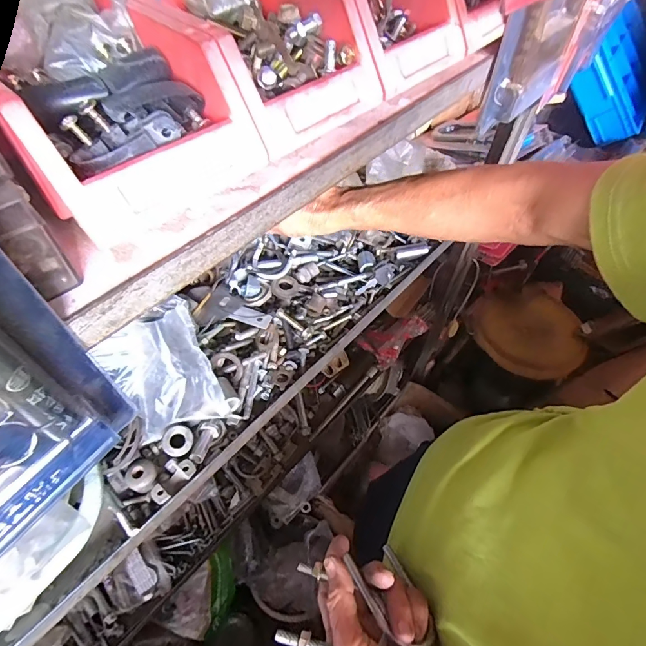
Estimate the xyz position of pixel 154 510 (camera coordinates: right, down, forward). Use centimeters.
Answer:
(-15.9, 17.7, 37.6)

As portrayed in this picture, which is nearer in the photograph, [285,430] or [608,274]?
[608,274]

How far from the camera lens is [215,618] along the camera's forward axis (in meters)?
0.682

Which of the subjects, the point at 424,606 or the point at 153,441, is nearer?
the point at 424,606

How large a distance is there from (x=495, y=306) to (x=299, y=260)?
67.7cm

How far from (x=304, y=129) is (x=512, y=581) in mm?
334

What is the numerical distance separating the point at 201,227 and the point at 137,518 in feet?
0.967

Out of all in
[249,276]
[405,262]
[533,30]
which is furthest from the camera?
[405,262]

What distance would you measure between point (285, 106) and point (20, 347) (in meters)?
0.184

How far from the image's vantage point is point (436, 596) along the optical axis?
0.998 feet

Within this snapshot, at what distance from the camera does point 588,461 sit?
0.942 feet

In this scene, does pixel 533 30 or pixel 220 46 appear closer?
pixel 220 46

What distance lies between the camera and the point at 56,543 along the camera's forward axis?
0.273m

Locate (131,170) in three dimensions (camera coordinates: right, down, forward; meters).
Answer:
(-0.091, -0.072, 0.188)

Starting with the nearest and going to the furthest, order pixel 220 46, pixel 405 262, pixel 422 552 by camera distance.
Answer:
pixel 220 46 → pixel 422 552 → pixel 405 262

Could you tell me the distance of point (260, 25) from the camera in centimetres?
27.2

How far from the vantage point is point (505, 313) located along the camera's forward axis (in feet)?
3.365

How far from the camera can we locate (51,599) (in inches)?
13.60

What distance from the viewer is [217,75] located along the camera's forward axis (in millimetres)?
207

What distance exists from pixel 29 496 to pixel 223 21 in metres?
0.320

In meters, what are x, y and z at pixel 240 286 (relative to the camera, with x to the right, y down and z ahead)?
(-0.109, -0.048, 0.523)

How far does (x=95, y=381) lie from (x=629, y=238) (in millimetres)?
302

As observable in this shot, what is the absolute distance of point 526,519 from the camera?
29.8cm
